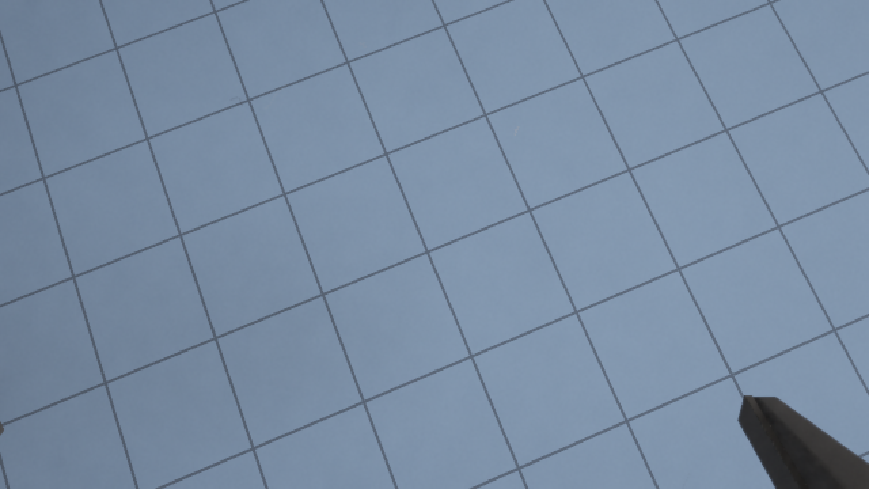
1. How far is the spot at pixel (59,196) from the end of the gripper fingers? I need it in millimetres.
131 mm
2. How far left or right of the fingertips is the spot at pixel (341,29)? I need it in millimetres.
17 mm left
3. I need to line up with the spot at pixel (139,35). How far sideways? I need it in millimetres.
74 mm left
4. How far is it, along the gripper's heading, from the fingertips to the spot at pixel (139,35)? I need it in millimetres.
125 mm
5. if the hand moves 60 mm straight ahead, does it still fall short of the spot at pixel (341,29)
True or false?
true
